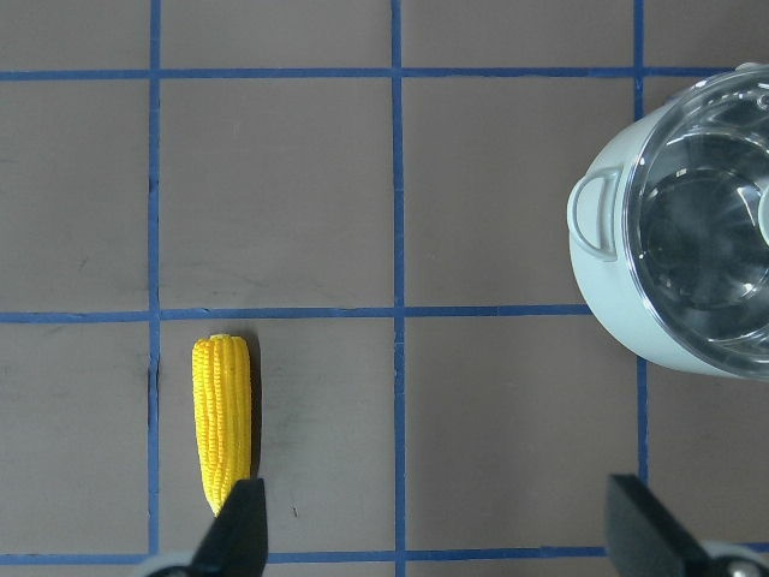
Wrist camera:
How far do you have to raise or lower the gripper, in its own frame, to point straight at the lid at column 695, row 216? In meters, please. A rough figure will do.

up by 0.09

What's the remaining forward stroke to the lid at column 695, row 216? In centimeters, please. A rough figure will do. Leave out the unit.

35

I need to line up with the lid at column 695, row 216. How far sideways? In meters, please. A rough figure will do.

right by 0.26

